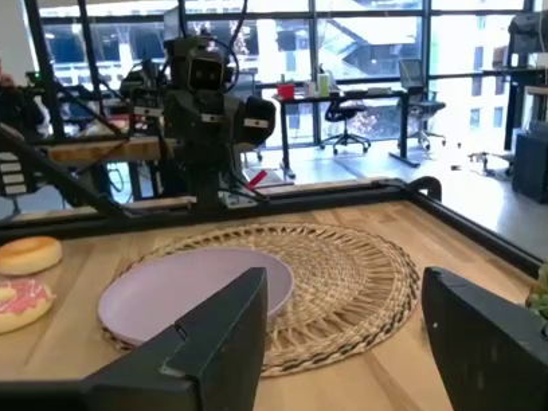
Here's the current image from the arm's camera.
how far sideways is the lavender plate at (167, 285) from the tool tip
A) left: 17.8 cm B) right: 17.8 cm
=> A
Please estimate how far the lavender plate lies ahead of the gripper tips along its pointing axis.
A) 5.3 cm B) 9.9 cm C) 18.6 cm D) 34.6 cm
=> D
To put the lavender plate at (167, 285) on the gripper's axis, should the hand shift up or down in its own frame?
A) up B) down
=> B
